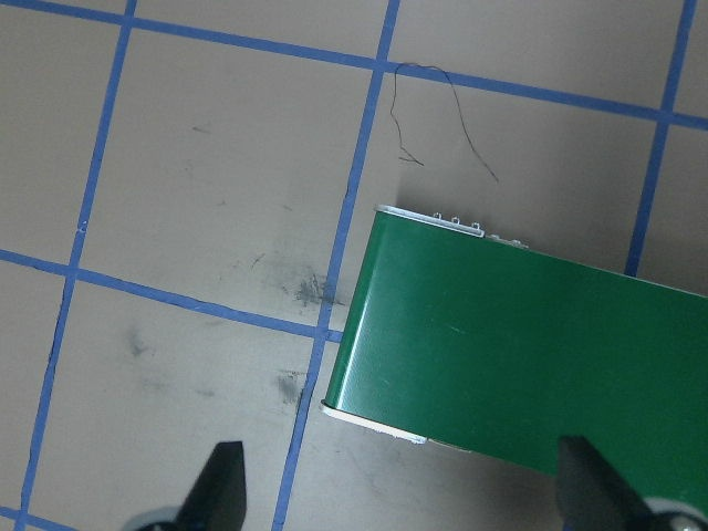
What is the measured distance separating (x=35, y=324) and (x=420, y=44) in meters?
0.44

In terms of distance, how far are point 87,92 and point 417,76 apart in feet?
1.01

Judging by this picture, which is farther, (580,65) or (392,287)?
(580,65)

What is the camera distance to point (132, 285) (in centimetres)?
47.4

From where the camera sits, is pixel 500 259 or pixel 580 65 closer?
pixel 500 259

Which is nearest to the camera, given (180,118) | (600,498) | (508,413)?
(600,498)

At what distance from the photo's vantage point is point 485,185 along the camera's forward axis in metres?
0.44

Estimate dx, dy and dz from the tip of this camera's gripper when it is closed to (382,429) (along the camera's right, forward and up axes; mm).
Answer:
(5, 215, -63)

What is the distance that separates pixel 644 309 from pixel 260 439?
1.083ft

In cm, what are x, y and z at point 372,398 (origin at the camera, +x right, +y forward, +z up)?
(1.0, 37.6, -9.9)

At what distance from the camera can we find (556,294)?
36.5 centimetres

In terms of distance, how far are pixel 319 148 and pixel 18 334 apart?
0.34 meters

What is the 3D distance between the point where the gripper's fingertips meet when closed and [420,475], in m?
0.31

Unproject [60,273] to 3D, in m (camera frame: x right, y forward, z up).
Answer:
(-0.281, 0.482, -0.009)

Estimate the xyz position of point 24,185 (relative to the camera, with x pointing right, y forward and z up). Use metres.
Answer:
(-0.319, 0.487, 0.076)

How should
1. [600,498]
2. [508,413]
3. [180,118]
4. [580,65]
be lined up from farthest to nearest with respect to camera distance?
[180,118]
[580,65]
[508,413]
[600,498]

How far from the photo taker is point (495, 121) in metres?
0.44

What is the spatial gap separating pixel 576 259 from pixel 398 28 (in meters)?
0.25

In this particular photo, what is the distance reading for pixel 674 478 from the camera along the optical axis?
35.3 cm

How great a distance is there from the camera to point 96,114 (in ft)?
1.57

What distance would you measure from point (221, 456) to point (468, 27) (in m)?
0.42

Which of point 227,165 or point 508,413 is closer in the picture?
point 508,413

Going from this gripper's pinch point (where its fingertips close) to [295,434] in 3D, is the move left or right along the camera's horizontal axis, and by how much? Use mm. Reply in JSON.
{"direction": "left", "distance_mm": 68}

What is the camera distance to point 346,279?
452 mm

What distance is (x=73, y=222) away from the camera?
0.48 m

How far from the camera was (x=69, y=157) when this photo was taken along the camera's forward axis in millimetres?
482

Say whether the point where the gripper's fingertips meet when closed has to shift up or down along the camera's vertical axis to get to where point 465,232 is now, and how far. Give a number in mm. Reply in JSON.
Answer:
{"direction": "up", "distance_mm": 82}
